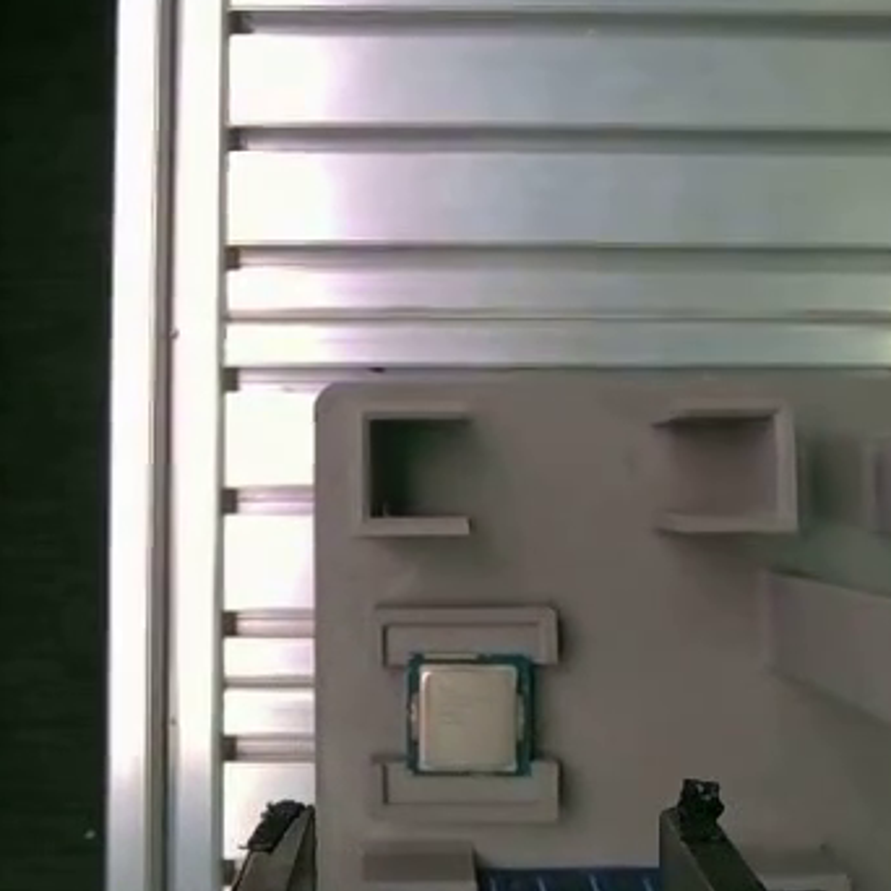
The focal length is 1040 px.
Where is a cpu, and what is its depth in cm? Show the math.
Location: (470, 715)
Edges: (407, 715), (532, 715)
Size in pixels = 532 - 407 = 125 px
Real size: about 3.8 cm
Depth = focal length * real size / size in pixels = 1040 * 3.8 / 125 = 31.6 cm
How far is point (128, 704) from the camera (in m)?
0.335
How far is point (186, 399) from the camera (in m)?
0.341
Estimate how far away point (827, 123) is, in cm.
34.5
